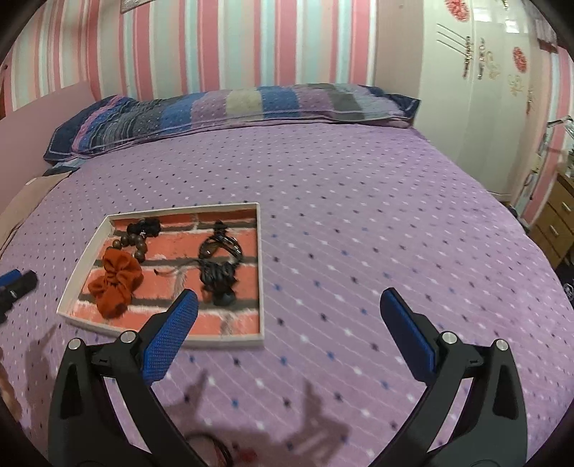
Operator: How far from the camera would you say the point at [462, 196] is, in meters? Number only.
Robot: 0.468
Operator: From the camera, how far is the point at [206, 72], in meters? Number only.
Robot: 1.188
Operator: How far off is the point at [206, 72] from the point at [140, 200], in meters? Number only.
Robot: 1.278
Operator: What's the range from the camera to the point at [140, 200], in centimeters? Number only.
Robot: 44.5
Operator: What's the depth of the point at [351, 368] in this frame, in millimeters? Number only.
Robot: 199
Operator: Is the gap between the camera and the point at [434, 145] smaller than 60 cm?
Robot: No
